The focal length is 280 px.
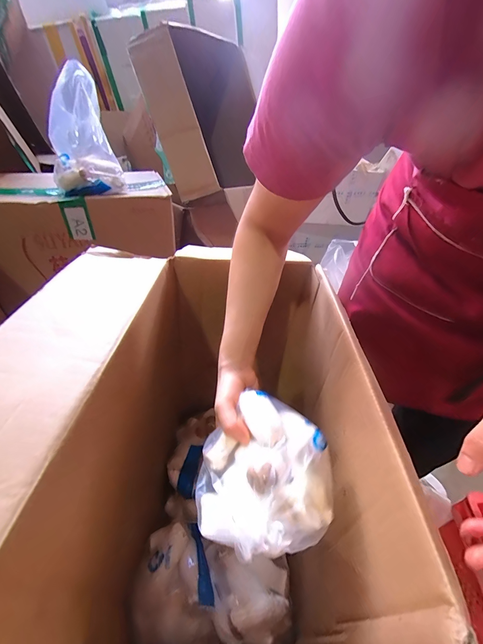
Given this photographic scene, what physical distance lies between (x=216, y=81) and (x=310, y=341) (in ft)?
3.583

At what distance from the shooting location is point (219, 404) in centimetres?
34.3

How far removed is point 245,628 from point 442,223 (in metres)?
0.648

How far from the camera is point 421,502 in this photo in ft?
0.661

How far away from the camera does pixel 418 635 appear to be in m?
0.181

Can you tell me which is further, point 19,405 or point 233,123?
point 233,123

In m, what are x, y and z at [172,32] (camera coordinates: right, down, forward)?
(-0.190, -0.801, 0.762)

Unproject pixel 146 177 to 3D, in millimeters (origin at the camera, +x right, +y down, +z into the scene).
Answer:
(-282, -432, 824)

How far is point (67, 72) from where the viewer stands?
577mm

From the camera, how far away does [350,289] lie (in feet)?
1.713

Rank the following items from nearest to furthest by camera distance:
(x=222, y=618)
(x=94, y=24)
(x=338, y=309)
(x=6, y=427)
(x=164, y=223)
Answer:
(x=6, y=427) < (x=338, y=309) < (x=222, y=618) < (x=164, y=223) < (x=94, y=24)

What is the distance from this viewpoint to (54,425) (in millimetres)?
221

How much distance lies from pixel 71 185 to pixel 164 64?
436 millimetres

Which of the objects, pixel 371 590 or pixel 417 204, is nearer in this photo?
pixel 371 590

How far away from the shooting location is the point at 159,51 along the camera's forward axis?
73.7 centimetres

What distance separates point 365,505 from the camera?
0.270 m

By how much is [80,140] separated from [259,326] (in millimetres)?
653

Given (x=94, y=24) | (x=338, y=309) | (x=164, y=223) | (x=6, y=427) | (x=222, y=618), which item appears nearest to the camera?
(x=6, y=427)

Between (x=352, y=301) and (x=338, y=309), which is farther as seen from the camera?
(x=352, y=301)

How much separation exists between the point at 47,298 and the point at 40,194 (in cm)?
51.5

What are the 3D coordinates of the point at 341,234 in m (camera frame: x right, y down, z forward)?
(0.375, -0.330, 1.038)

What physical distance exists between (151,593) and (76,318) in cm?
41.3

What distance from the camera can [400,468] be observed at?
0.734ft
